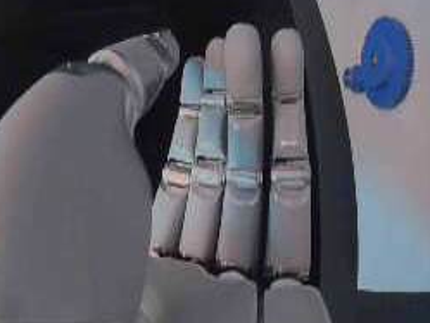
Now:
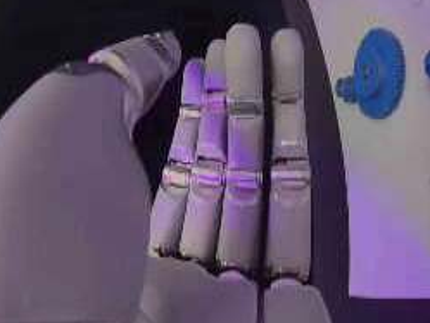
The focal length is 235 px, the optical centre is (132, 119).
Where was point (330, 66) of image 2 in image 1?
[337, 55]
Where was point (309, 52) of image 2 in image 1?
[315, 42]
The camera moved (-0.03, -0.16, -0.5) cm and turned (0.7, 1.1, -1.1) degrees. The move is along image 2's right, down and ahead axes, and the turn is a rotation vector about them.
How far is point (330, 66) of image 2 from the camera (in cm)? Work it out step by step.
In image 1: (337, 55)
Lens distortion: too large to triangulate
Depth by eye ≈ 23.1 cm
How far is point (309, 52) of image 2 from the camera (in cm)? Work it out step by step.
In image 1: (315, 42)
Lens distortion: too large to triangulate
Depth by eye ≈ 30.9 cm
